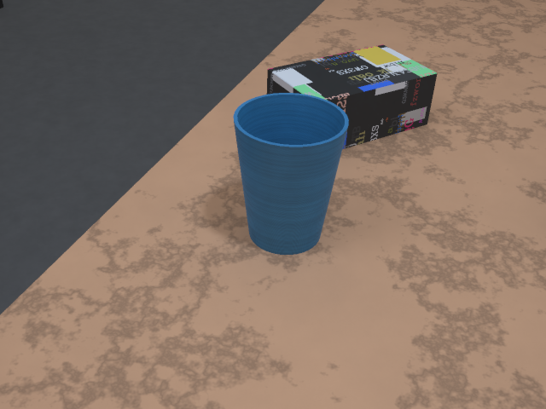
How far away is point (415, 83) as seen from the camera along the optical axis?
0.680 metres

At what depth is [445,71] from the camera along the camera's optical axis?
85.6cm

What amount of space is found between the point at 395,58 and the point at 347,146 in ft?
0.418

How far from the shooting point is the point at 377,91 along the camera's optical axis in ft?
2.155

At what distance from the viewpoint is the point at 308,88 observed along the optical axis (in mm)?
647

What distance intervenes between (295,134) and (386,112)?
0.179m

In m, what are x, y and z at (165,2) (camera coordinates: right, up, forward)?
(-0.582, 1.092, 3.413)

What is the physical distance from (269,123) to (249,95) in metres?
0.252

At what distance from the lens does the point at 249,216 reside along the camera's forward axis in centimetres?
52.6

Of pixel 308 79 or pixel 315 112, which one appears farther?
pixel 308 79

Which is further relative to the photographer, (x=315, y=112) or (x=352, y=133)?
(x=352, y=133)

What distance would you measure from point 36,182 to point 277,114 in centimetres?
160.8

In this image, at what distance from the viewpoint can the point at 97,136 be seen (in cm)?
220.5

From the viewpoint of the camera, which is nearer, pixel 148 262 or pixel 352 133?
pixel 148 262

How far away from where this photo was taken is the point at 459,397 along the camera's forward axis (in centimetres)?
41.6

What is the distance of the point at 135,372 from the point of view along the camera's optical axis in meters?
0.424

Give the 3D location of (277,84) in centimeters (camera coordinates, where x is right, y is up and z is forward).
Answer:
(0.5, 12.8, 67.5)
